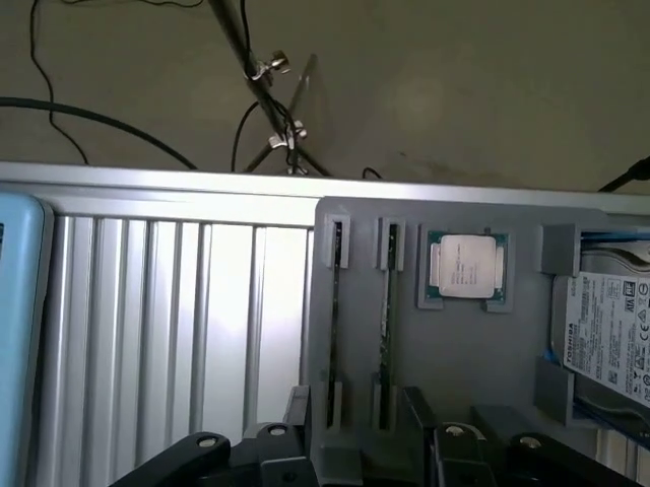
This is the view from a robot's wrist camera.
The range from the camera to the loose CPU at (464, 265) is 267 mm.
The distance separating the loose CPU at (464, 265) and the ribbed metal tabletop at (183, 315) is roughly 201 mm.
distance from the hard drive at (610, 334) to the grey holder tray at (528, 228) is roughly 89 mm
The spot at (159, 393) has a depth from the camera of 289 mm.
As for the spot at (28, 152) and the hard drive at (610, 334), the farther away is the spot at (28, 152).
The spot at (73, 358) is at a depth of 289 mm.
